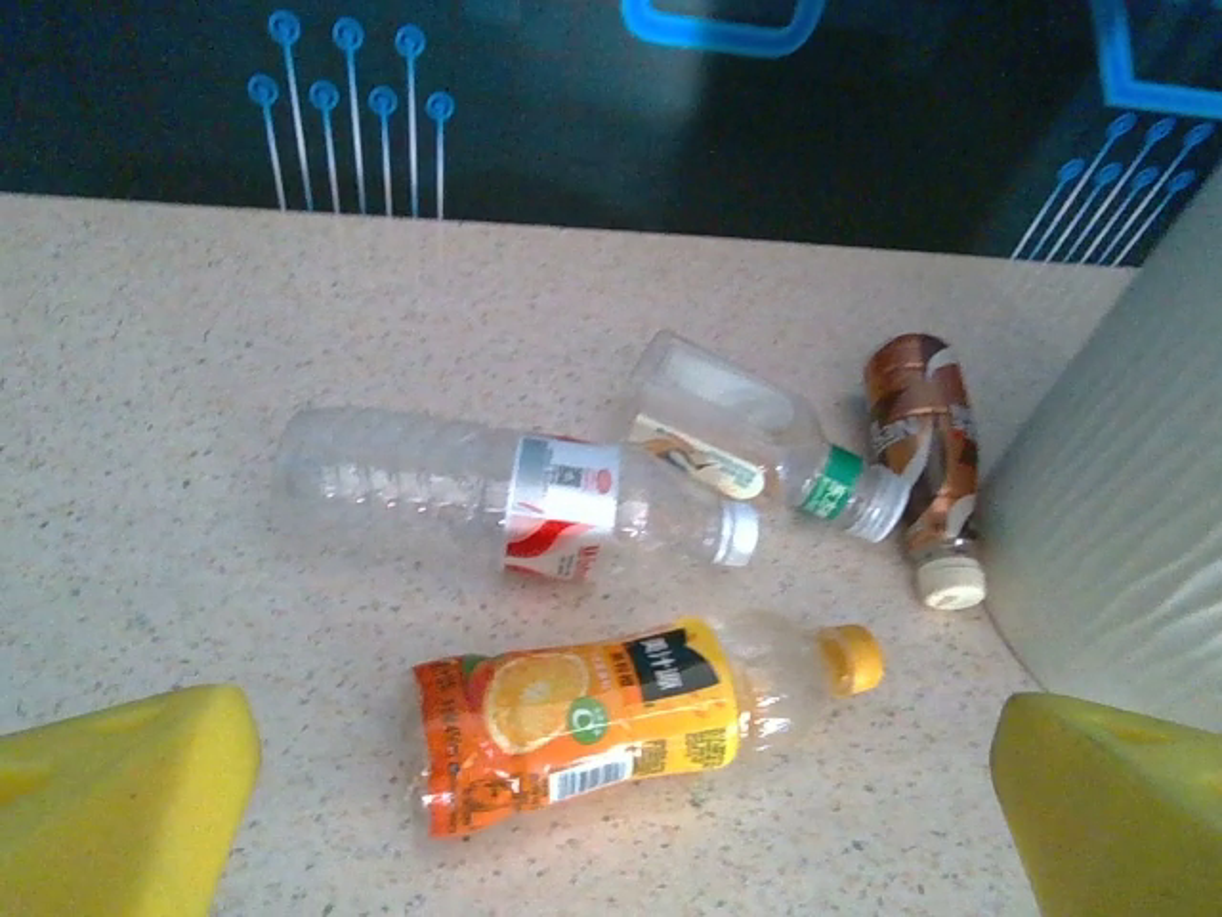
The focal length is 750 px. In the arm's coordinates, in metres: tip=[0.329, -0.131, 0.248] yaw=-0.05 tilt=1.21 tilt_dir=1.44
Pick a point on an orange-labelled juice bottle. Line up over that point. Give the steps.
Orange-labelled juice bottle: at (611, 736)
Going straight down, the gripper lands: below the picture
Gap right in the picture ~ 0.034 m
Gap up in the picture ~ 0.070 m
Picture right, in the arm's axes = (cos(yaw), sin(yaw)) = (cos(-0.05), sin(-0.05)) = (0.999, -0.050)
Picture up, in the arm's axes = (-sin(yaw), cos(yaw)) = (0.050, 0.999)
Move = gap right * picture right + gap up * picture up = 0.034 * (0.999, -0.050) + 0.070 * (0.050, 0.999) = (0.037, 0.068) m
Goal = tip + move = (0.329, -0.131) + (0.037, 0.068) = (0.366, -0.063) m
Distance to move = sqrt(0.037**2 + 0.068**2) = 0.077 m
Lined up before moving (within 0.02 m)? 0.077 >= 0.02, so no
